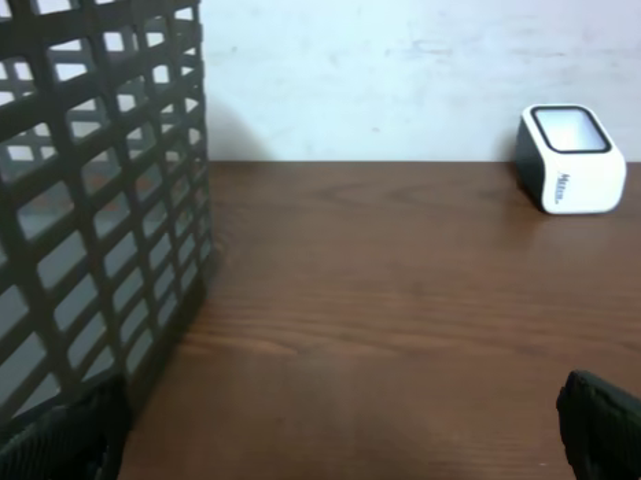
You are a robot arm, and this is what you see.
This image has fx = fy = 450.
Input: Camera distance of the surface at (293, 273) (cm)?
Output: 40.8 cm
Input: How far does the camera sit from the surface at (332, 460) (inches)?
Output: 10.1 in
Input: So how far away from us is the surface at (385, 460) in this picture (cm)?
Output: 25.6 cm
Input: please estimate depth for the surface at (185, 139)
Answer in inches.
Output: 11.5 in
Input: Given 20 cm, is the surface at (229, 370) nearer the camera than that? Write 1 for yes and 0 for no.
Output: 0
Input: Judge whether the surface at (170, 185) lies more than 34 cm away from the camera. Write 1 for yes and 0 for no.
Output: 0
